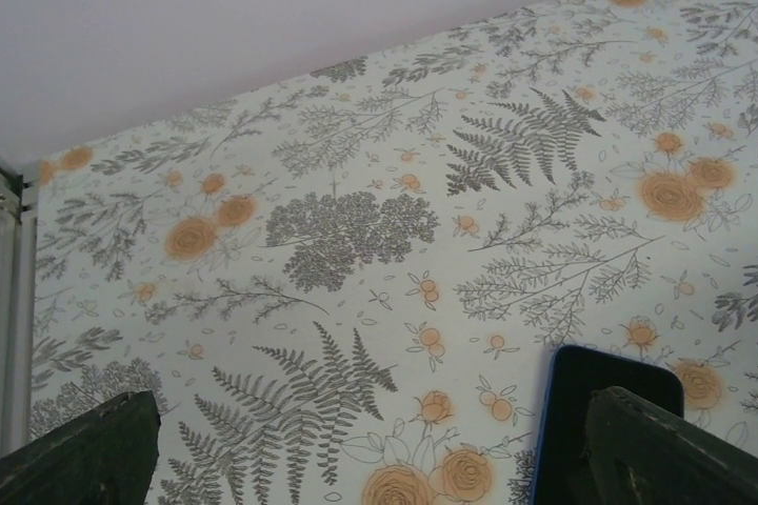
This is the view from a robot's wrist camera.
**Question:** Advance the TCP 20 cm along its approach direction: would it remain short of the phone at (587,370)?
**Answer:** No.

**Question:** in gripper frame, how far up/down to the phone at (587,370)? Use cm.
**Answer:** Down: 10.4 cm.

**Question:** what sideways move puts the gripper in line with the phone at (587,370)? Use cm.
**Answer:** Right: 12.9 cm.

